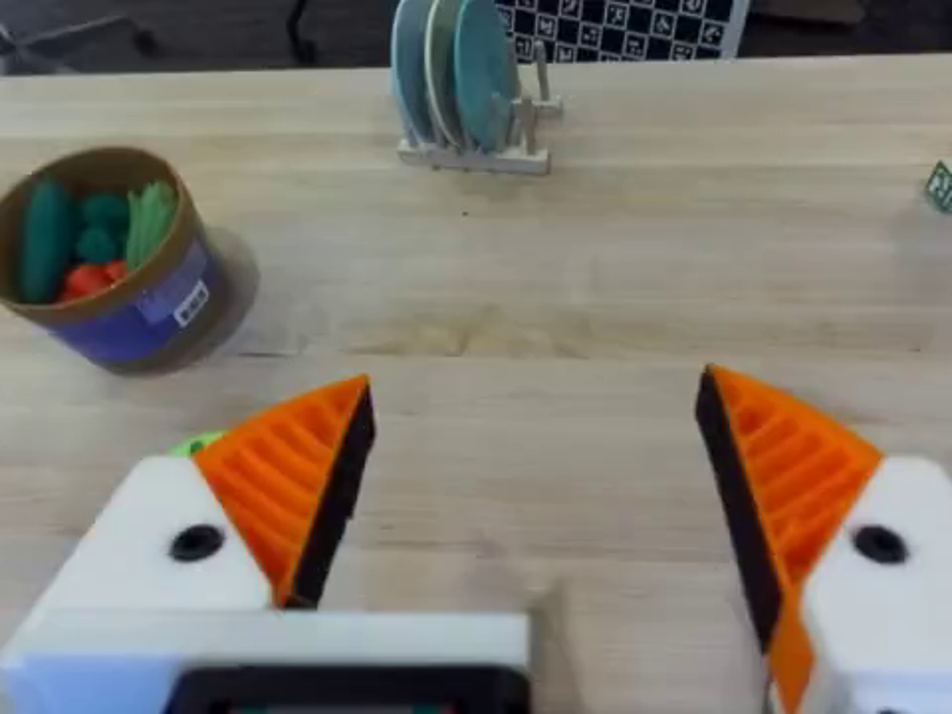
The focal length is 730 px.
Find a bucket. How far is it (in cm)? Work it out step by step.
Pixel: (135, 326)
Edges: (24, 178), (198, 338)
Size in pixels = sqrt((198 - 24)^2 + (338 - 178)^2) = 236 px
Actual size: about 15.8 cm
Depth = focal length * actual size / size in pixels = 730 * 15.8 / 236 = 48.9 cm
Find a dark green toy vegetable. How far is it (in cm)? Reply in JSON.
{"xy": [46, 246], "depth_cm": 48.6}
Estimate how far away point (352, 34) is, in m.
2.142
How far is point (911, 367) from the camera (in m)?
0.483
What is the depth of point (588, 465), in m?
0.465
